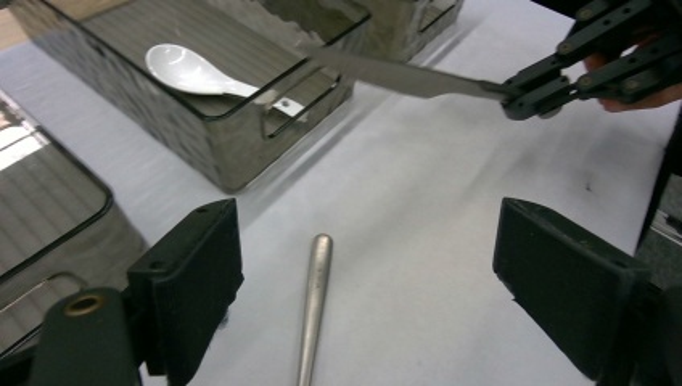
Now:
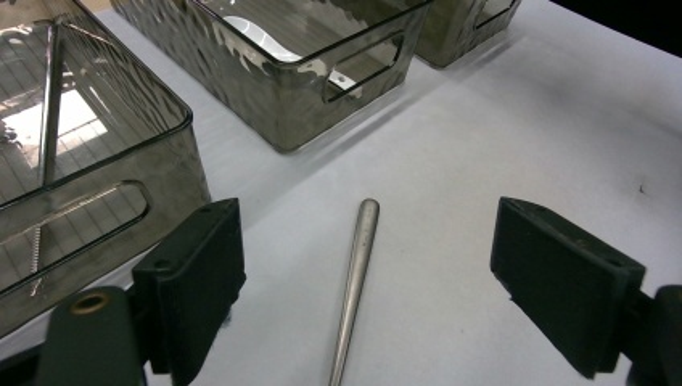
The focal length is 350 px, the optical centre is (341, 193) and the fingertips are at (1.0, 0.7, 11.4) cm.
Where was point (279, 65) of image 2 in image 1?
[206, 119]
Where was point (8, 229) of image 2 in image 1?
out of view
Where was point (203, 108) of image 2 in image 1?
[142, 151]
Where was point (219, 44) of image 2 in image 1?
[144, 90]
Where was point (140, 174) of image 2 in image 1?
[68, 263]
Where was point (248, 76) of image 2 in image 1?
[180, 123]
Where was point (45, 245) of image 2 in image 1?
out of view
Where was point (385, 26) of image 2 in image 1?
[324, 53]
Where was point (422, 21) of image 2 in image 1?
[361, 40]
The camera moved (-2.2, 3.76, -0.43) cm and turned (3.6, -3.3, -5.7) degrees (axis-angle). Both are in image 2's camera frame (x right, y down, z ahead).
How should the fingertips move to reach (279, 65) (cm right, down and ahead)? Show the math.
Same point in image 1: (206, 119)
Lens distortion: small
Without the rotation = (206, 119) rotated by (-3.6, 3.3, 5.7) degrees = (237, 131)
Disparity in y = 131 - 65 = 66 px
Pixels from centre = 131 - 193 = -62 px
Depth = (focal length × move down - pixels from centre × move ahead) / disparity = (350 × 3.76 - (-62) × (-0.43)) / 66 = (1316 - 26.66) / 66 = 1289.34 / 66 = 19.5 cm
Right of the camera = (x - centre x) × depth / focal length = (279 - 341) × 19.5 / 350 = -3.5 cm
Down from the camera = (y - centre y) × depth / focal length = (65 - 193) × 19.5 / 350 = -7.1 cm
From the fingertips = (right, down, depth) - fingertips = (-3.5, -7.1, 19.5) - (1.0, 0.7, 11.4) = (-4.5, -7.8, 8.1) cm
If I closed now, would that point be between the fingertips? no
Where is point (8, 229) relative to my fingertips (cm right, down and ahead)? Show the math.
Same point in image 1: out of view, so can't triangulate
Depth by eye ≈ 12.9 cm
Right of the camera = (x - centre x) × depth / focal length = (8 - 341) × 12.9 / 350 = -12.3 cm
Down from the camera = (y - centre y) × depth / focal length = (229 - 193) × 12.9 / 350 = 1.3 cm
From the fingertips = (right, down, depth) - fingertips = (-12.3, 1.3, 12.9) - (1.0, 0.7, 11.4) = (-13.3, 0.6, 1.5) cm
If I closed now, would that point be between the fingertips? no
